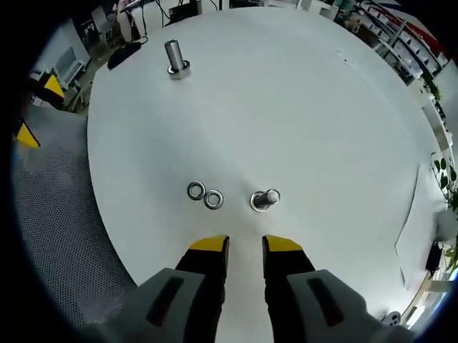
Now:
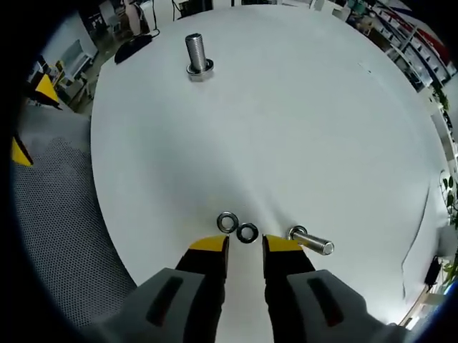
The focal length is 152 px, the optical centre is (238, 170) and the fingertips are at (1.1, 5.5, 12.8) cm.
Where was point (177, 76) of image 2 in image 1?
[159, 77]
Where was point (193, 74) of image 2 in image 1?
[173, 74]
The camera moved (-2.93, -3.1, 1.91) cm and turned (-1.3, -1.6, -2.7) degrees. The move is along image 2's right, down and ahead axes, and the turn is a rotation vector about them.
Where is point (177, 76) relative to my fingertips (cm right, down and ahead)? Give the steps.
Match in image 1: (159, 77)
Lens distortion: too large to triangulate
Estimated depth ≈ 18.0 cm
Right of the camera ≈ -9.2 cm
Down from the camera ≈ -14.0 cm
From the fingertips = (right, down, depth) − fingertips = (-9.2, -14.0, 18.0) − (1.1, 5.5, 12.8) = (-10.3, -19.5, 5.2) cm
Between the fingers? no
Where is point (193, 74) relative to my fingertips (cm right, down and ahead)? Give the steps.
Match in image 1: (173, 74)
Lens distortion: too large to triangulate
Estimated depth ≈ 16.1 cm
Right of the camera ≈ -5.9 cm
Down from the camera ≈ -12.4 cm
From the fingertips = (right, down, depth) − fingertips = (-5.9, -12.4, 16.1) − (1.1, 5.5, 12.8) = (-7.0, -17.9, 3.3) cm
Between the fingers? no
